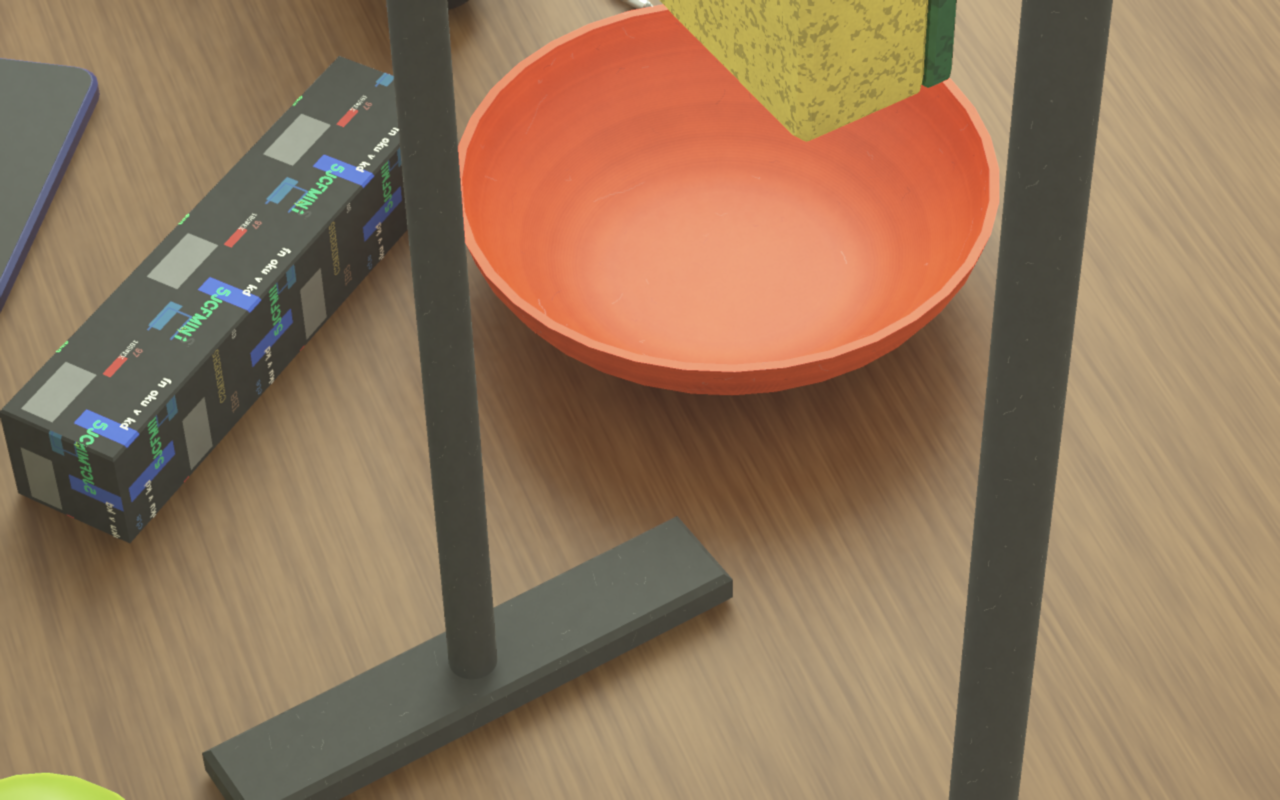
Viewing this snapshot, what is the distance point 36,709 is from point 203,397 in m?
0.111

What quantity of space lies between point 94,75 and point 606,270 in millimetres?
202

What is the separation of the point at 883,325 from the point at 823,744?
0.157 m

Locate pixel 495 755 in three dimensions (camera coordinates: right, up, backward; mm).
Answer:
(-41, -101, -910)

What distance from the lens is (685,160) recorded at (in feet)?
3.516

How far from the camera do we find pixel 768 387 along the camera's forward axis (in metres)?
0.965

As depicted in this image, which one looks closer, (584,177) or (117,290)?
(117,290)

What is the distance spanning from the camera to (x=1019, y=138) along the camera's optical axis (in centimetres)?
51.6

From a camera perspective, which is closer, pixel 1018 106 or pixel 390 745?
pixel 1018 106

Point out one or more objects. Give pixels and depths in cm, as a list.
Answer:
- box (214, 310): 98.0 cm

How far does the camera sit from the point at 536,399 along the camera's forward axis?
3.298ft

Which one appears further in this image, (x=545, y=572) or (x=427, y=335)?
(x=545, y=572)

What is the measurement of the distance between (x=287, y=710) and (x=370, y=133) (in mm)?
216

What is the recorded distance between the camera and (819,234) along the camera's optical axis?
104.9 cm

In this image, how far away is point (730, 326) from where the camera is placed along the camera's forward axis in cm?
102.0

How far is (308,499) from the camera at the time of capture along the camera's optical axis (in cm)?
97.8

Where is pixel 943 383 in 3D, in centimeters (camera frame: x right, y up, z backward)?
(9.6, 0.5, -100.7)

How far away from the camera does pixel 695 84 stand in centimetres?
107.6
